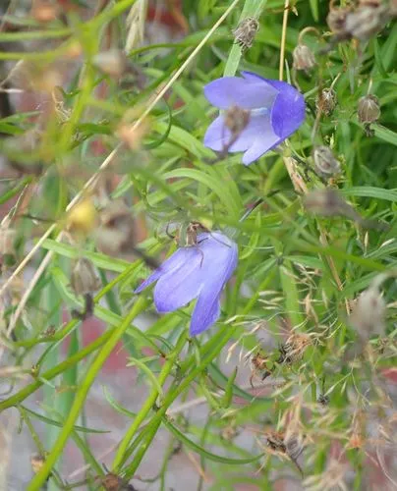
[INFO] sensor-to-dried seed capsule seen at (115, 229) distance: 20.5 cm
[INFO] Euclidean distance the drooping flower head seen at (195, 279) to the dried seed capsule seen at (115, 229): 6.8 cm
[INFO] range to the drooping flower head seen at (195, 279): 27.1 cm
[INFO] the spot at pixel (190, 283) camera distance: 27.1 cm
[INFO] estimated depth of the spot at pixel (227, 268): 27.0 cm
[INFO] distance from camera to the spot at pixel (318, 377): 28.9 cm
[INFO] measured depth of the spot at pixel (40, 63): 23.7 cm
